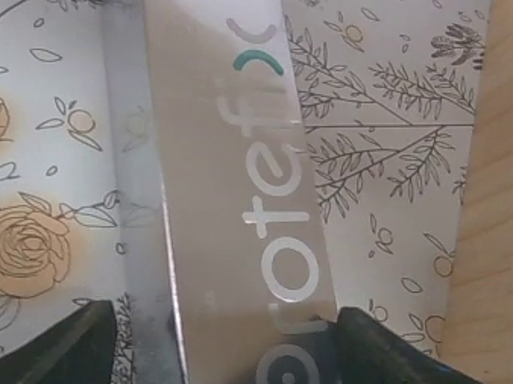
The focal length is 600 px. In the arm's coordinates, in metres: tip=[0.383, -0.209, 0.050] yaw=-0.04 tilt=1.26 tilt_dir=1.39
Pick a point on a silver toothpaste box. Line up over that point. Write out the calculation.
Silver toothpaste box: at (229, 281)
Spot straight below the gripper: (223, 320)
Gap right in the image ≈ -0.003 m
Gap up in the image ≈ 0.007 m
Image right, in the arm's axes = (cos(yaw), sin(yaw)) = (cos(-0.04), sin(-0.04)) = (0.999, -0.040)
Image up, in the arm's axes = (-sin(yaw), cos(yaw)) = (0.040, 0.999)
Move = gap right × image right + gap up × image up = -0.003 × (0.999, -0.040) + 0.007 × (0.040, 0.999) = (-0.003, 0.007) m
New position = tip + move = (0.383, -0.209) + (-0.003, 0.007) = (0.380, -0.202) m
Length of the move = √((-0.003)² + 0.007²) = 0.008 m
Already lined up (within 0.02 m)? 0.008 < 0.02, so yes
